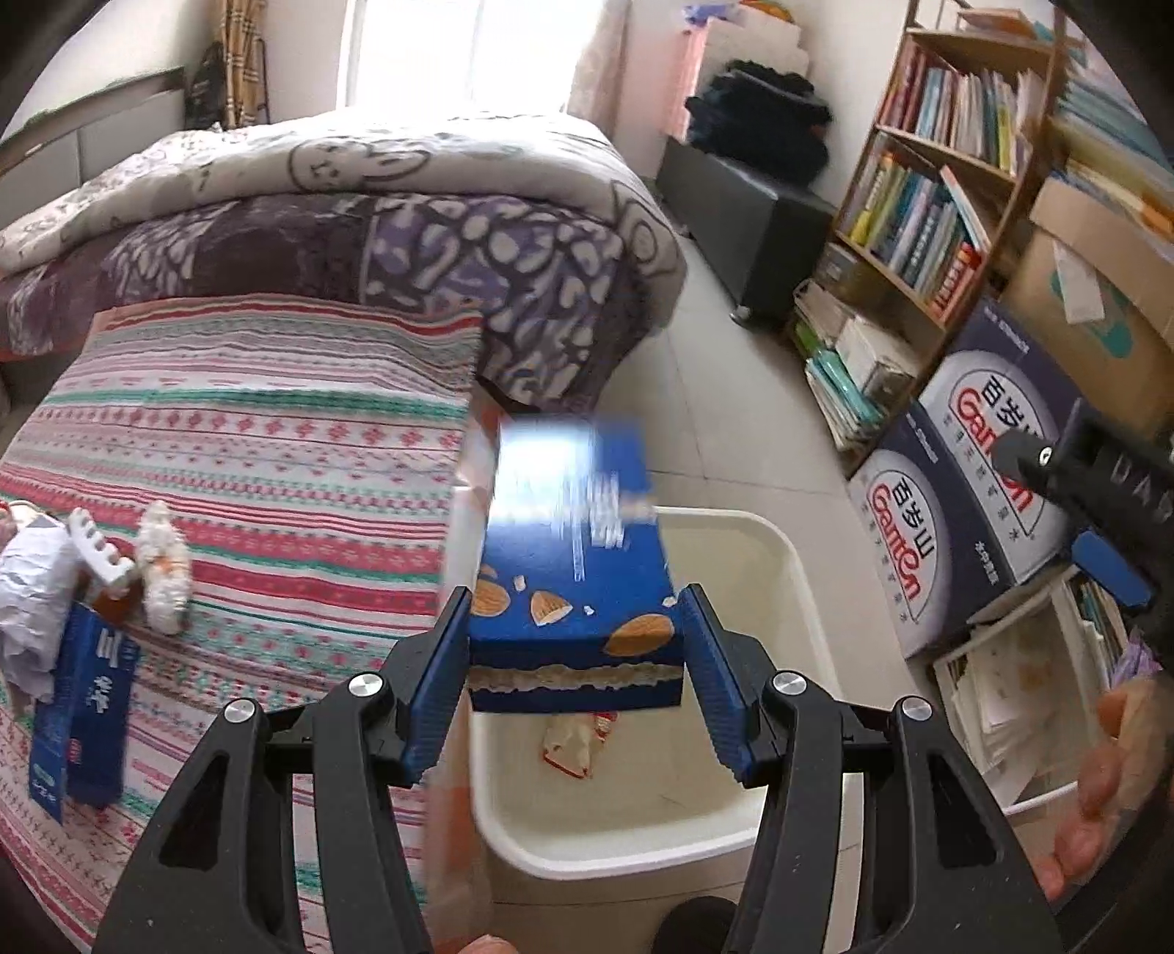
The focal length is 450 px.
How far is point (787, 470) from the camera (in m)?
0.78
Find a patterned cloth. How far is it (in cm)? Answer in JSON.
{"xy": [299, 432], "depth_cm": 28.9}
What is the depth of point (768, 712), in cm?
6.9
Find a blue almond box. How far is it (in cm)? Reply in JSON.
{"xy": [572, 627], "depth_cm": 10.5}
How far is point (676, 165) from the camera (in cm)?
160.6
